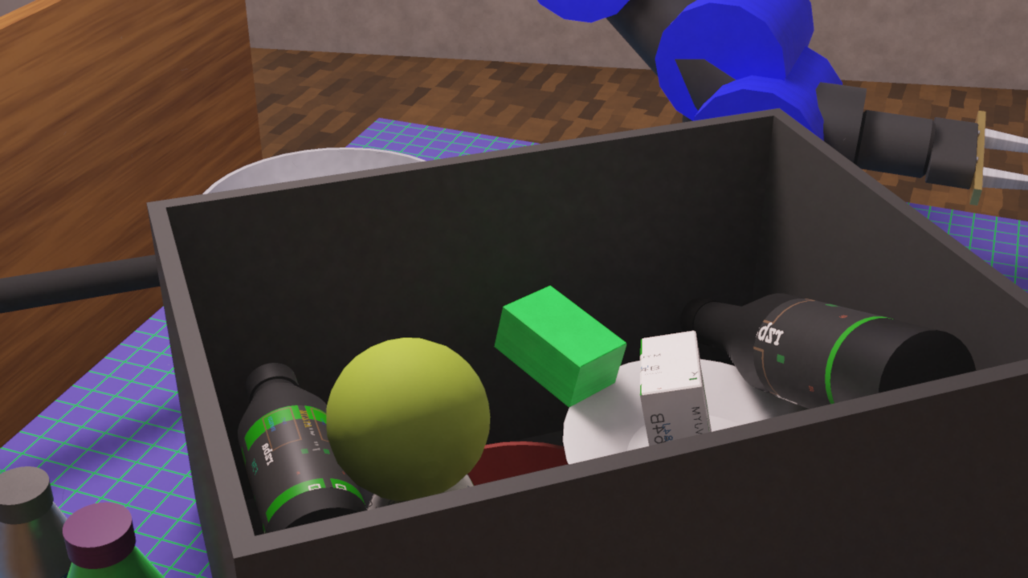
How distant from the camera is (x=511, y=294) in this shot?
0.81 m

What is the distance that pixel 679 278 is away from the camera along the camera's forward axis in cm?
85.7

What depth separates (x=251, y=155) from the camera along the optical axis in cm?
142.6

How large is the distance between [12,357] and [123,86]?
10.60 inches

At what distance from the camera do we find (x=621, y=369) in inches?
30.20

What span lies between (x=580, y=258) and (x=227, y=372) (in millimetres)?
232

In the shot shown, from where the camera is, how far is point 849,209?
75.2 centimetres

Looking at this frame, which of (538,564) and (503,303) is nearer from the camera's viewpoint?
(538,564)

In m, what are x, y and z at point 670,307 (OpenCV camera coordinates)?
(0.106, 0.012, 0.866)

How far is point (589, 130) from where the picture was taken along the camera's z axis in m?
3.35

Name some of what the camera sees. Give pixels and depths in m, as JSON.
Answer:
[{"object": "bottle", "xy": [823, 348], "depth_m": 0.671}]

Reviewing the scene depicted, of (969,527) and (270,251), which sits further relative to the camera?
(270,251)

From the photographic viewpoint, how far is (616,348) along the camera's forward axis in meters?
0.73

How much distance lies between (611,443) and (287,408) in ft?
0.60

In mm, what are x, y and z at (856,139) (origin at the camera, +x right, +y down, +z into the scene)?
(259, -113, 964)

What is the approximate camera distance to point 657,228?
82.9 centimetres

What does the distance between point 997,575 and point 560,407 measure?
1.056ft

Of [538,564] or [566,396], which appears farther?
[566,396]
